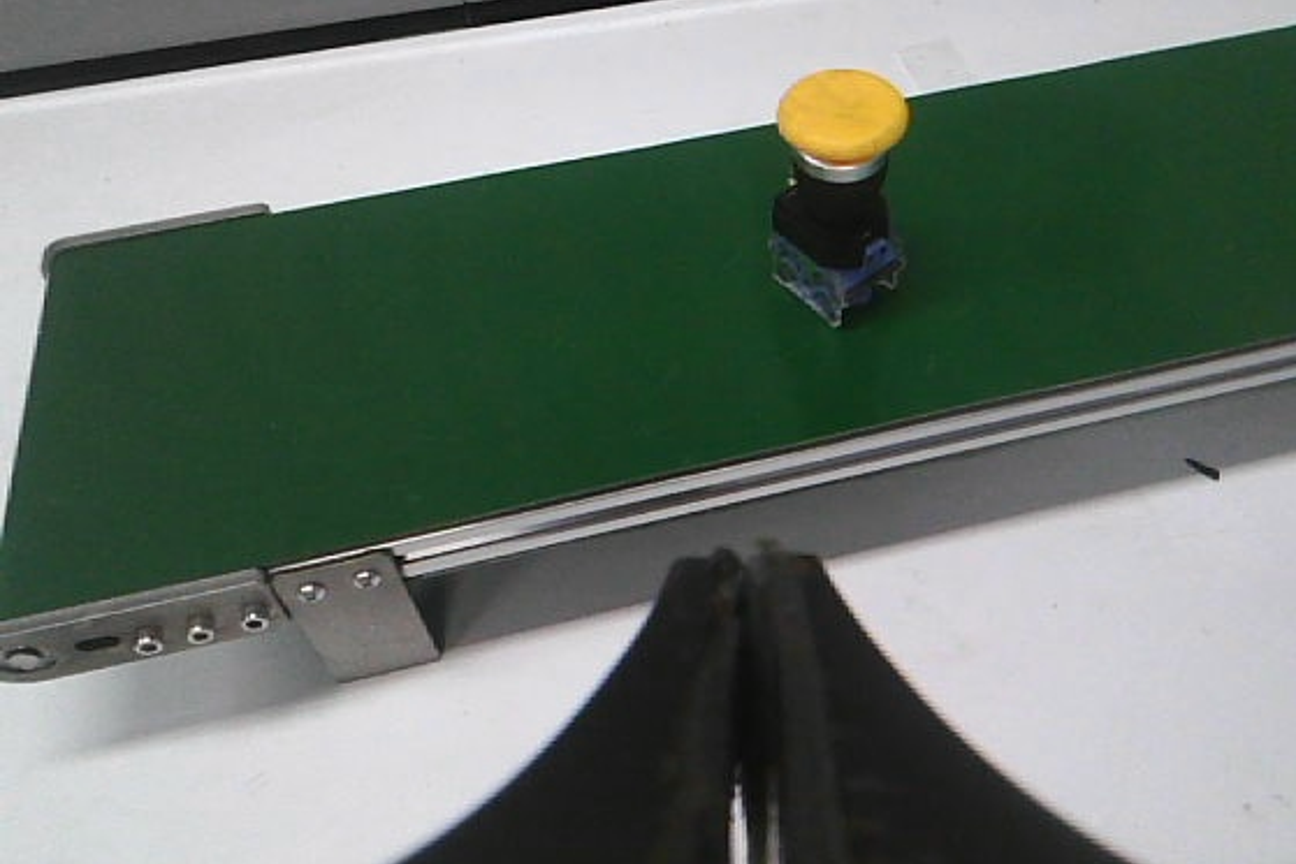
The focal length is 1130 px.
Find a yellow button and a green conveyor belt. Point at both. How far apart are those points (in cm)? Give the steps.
Yellow button: pixel (838, 114), depth ~ 32.4 cm
Green conveyor belt: pixel (281, 387), depth ~ 36.1 cm
Offset across the image ~ 19.0 cm
Depth offset = 36.1 - 32.4 = 3.7 cm
Total distance = sqrt(offset across the image**2 + depth offset**2) = sqrt(19.0**2 + 3.7**2) = 19.4 cm
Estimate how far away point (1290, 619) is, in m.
0.38
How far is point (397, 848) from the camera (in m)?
0.34
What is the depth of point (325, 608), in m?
0.33
